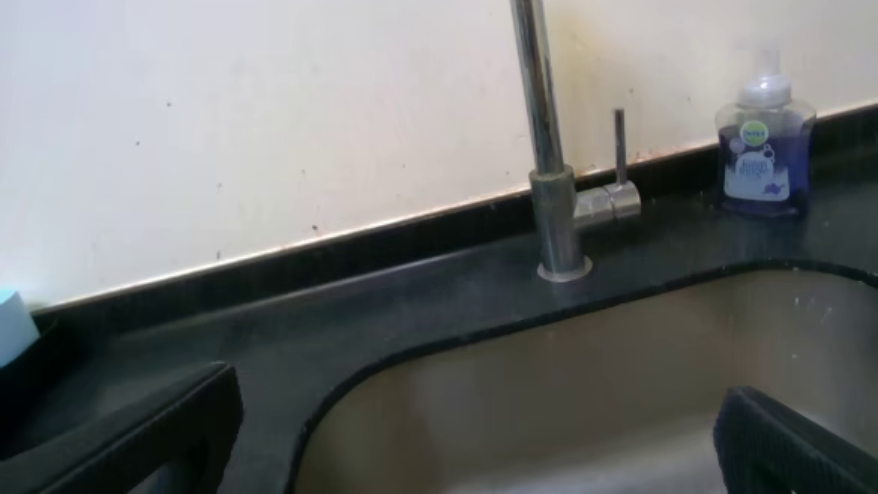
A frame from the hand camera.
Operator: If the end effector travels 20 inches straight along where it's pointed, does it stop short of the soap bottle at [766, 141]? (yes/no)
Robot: No.
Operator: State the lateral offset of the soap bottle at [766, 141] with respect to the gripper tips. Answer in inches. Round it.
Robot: To line the gripper up with the soap bottle at [766, 141], it needs to move 9 inches right.
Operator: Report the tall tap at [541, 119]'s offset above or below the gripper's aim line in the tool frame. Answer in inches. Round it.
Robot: The gripper's vertical error to the tall tap at [541, 119], expressed in its own frame, is 1 inch down.
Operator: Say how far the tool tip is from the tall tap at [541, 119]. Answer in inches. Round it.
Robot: From the end effector fingertips to the tall tap at [541, 119] it is 12 inches.
